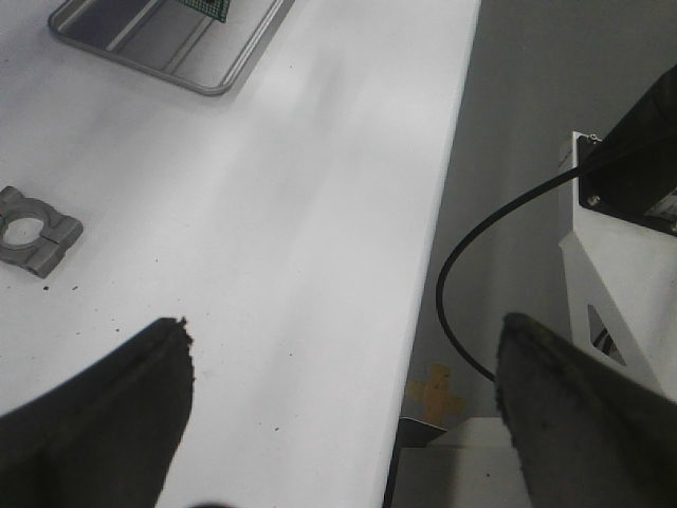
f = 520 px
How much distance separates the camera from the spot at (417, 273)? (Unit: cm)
35.5 centimetres from the camera.
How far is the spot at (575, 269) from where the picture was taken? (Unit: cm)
That's 42.5 centimetres.
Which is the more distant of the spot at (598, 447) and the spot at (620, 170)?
The more distant is the spot at (620, 170).
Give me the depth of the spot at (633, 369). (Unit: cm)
41.9 centimetres, roughly.
